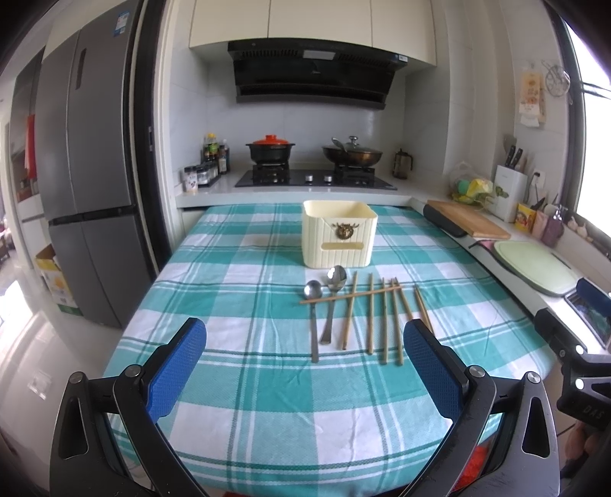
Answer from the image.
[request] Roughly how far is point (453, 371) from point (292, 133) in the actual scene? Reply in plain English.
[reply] My estimate is 148.5 centimeters.
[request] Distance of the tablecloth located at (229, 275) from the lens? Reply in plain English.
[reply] The depth is 51.0 centimeters.
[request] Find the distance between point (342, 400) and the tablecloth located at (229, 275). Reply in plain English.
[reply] About 35.8 centimeters, straight-line.
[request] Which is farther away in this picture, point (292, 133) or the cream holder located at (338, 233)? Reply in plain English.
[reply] Point (292, 133) is further.
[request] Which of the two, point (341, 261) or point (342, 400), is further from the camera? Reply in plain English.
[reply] I'd go with point (341, 261).
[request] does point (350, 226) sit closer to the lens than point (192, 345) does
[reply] No
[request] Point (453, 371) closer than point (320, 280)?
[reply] Yes
